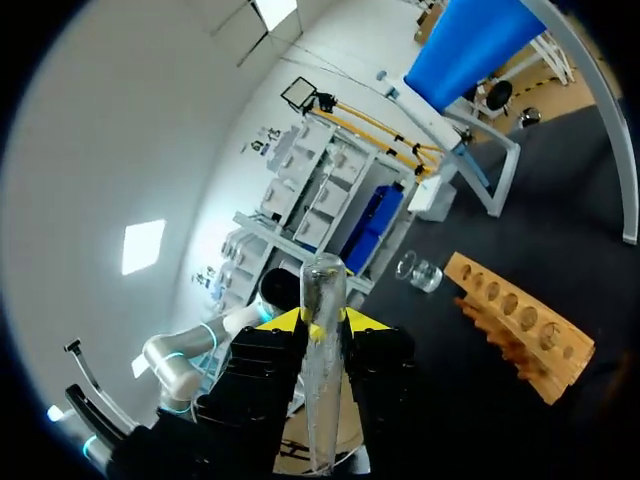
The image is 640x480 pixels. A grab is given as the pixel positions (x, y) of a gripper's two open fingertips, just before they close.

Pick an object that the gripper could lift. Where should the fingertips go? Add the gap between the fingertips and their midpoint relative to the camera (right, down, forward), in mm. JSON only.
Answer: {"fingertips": [[406, 288], [425, 253]], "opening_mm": 84, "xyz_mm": [192, 78, 407]}

